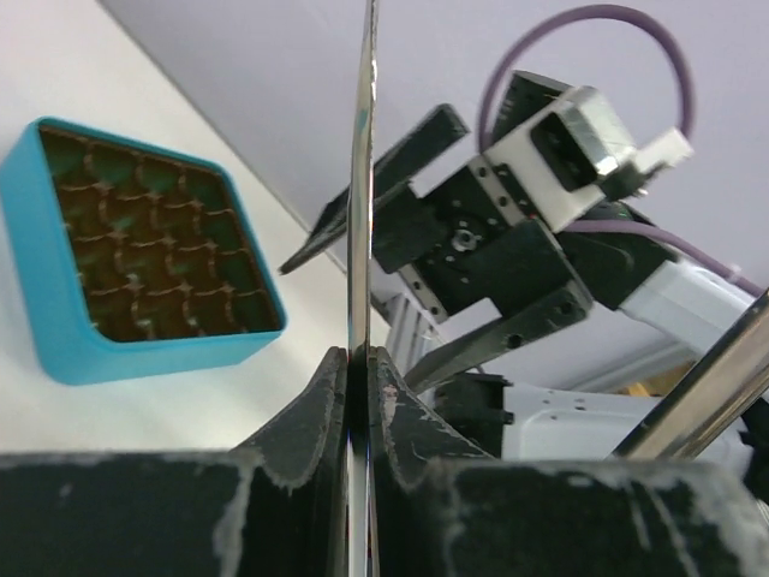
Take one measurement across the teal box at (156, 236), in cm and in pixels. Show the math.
True size ≈ 19.5 cm
Edges: (17, 270), (245, 216)
Size in the image = sqrt((245 - 17)^2 + (270 - 216)^2) = 234 px
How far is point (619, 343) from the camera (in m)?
0.772
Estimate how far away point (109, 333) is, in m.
0.341
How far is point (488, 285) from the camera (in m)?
0.298
